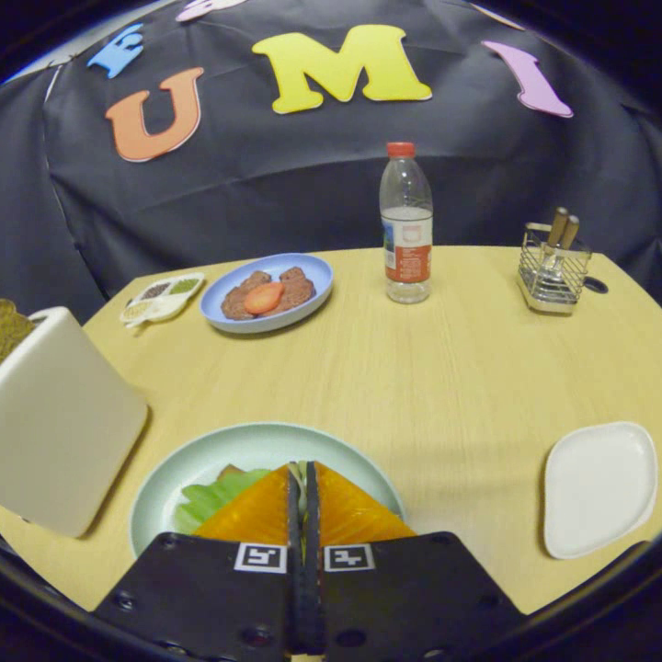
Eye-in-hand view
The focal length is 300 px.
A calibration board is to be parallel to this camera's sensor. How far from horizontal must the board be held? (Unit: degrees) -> 53
